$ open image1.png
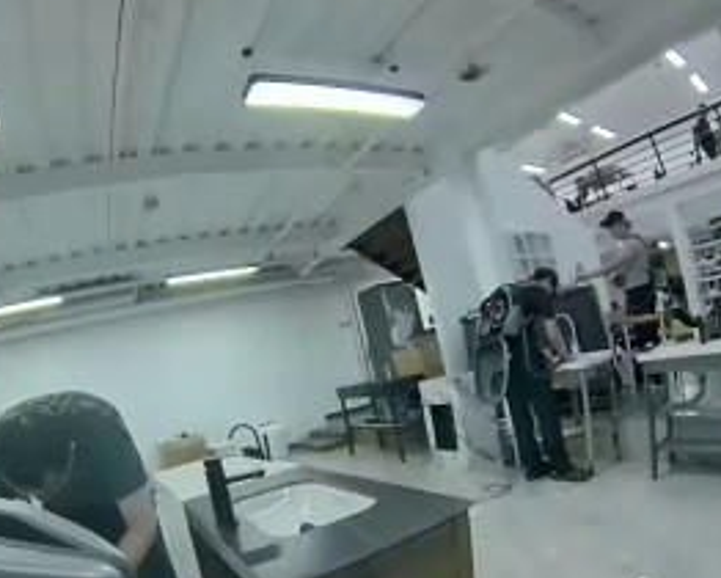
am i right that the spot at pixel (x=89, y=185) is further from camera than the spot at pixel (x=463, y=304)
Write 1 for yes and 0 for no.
0
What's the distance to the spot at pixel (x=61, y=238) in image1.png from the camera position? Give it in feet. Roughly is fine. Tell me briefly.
Estimated at 10 ft.
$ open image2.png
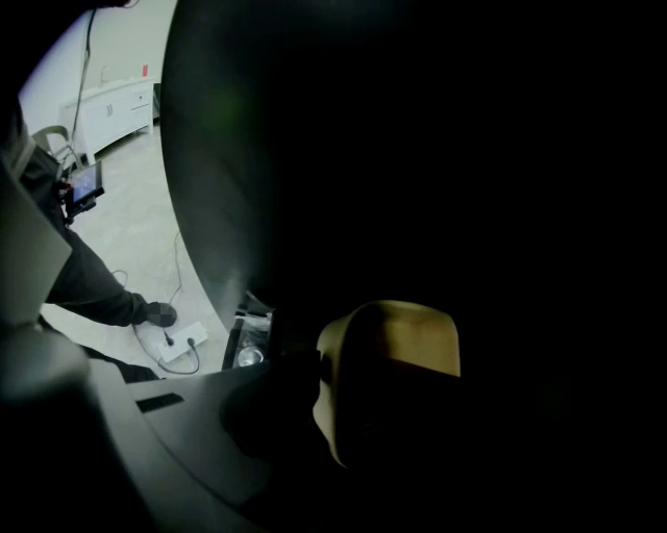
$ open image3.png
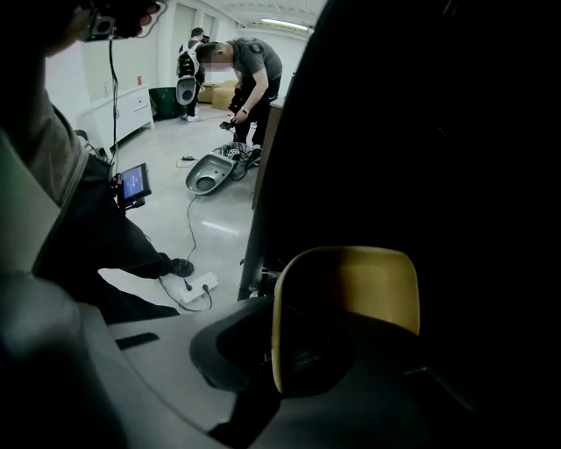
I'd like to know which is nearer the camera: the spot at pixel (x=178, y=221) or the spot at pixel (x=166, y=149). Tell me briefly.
The nearer one is the spot at pixel (x=178, y=221).
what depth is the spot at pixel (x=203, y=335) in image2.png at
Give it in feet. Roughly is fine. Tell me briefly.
I'd estimate 2 ft.
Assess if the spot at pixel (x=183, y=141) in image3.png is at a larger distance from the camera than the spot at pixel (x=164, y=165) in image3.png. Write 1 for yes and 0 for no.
1
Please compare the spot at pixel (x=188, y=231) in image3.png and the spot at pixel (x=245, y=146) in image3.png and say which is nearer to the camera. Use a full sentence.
The nearer one is the spot at pixel (x=188, y=231) in image3.png.
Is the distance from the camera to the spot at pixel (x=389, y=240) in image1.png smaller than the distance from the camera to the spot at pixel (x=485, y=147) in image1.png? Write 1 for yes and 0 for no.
0
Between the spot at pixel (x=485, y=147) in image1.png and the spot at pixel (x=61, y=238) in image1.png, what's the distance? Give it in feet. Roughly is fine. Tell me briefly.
Somewhere around 13 ft.
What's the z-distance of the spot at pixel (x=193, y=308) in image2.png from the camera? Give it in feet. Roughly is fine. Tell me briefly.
Around 2 ft.
